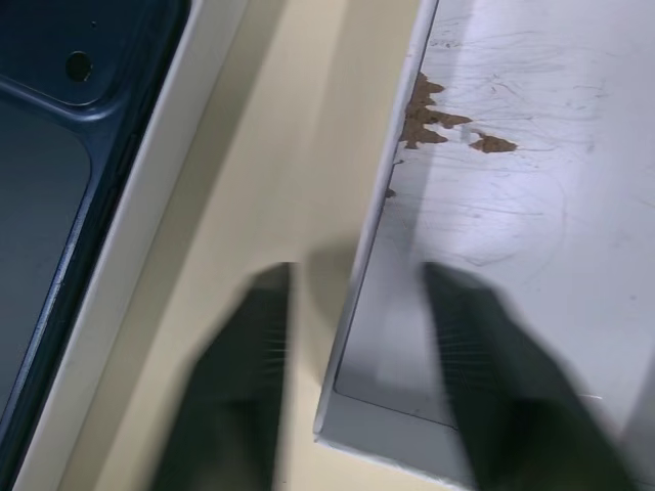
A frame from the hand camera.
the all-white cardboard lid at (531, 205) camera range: 4.3 inches
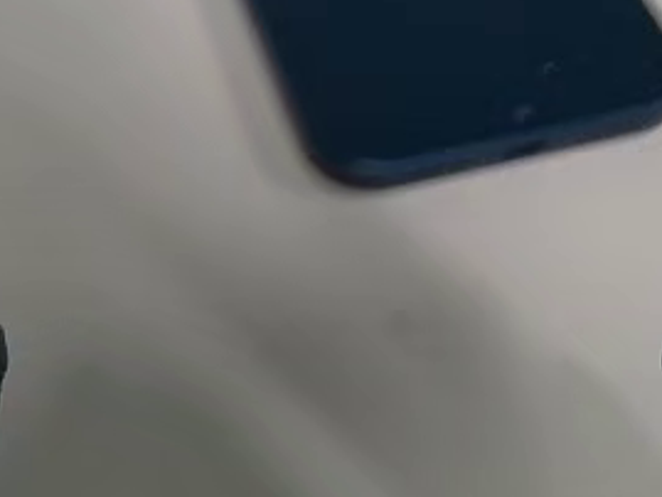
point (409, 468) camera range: 5.4 inches
